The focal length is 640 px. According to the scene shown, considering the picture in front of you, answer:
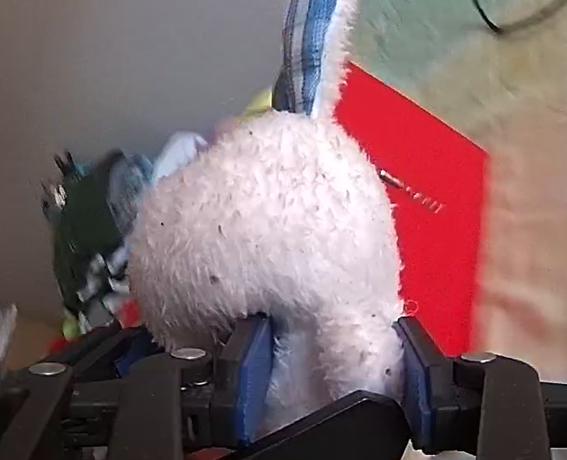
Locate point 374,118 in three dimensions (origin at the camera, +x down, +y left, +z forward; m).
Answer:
(-0.059, -0.048, 0.333)

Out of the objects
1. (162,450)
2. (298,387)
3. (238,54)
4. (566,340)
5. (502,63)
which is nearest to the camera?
(162,450)

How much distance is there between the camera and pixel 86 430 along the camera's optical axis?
88 mm

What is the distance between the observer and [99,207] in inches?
37.48

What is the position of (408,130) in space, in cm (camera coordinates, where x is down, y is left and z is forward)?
(-5.4, -6.8, 34.5)

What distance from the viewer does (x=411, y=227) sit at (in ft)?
1.047

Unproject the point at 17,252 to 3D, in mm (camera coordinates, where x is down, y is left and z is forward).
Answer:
(72, 714, 1632)

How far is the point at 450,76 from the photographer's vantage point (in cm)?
46.9

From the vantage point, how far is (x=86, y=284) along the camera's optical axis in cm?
98.1

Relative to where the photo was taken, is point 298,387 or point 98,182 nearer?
point 298,387

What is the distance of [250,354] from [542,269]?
232mm

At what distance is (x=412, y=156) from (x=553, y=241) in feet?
0.290

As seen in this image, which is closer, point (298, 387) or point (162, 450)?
point (162, 450)

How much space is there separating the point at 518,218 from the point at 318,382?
9.73 inches

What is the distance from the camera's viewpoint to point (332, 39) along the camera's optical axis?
141 mm

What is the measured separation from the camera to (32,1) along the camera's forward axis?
2.935 ft

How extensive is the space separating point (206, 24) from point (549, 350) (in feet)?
2.412

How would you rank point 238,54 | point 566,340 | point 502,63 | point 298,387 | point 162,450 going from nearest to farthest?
point 162,450 → point 298,387 → point 566,340 → point 502,63 → point 238,54

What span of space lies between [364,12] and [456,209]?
0.457m

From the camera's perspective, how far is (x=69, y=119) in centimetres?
111.7

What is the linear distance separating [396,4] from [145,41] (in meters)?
0.436

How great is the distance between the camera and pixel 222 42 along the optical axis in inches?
35.39

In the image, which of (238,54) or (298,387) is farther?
(238,54)
